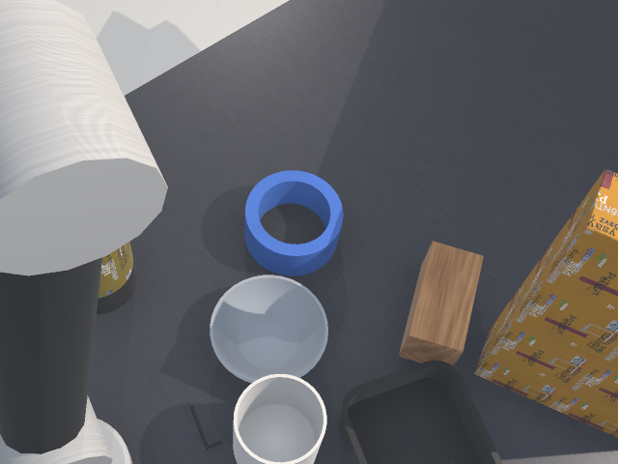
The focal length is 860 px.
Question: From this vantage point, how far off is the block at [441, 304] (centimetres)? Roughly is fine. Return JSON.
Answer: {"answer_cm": 85}

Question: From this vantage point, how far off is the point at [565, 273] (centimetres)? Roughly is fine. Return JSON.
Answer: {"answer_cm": 66}

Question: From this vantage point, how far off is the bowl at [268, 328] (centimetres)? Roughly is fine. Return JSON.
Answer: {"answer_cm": 88}

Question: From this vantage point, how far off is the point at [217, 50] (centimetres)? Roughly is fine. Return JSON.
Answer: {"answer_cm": 105}

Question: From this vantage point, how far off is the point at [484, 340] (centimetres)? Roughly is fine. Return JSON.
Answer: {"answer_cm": 90}

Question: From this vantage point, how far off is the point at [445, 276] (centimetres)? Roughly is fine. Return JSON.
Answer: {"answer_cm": 86}

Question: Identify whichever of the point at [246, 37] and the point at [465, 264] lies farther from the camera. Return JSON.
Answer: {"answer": "point at [246, 37]"}

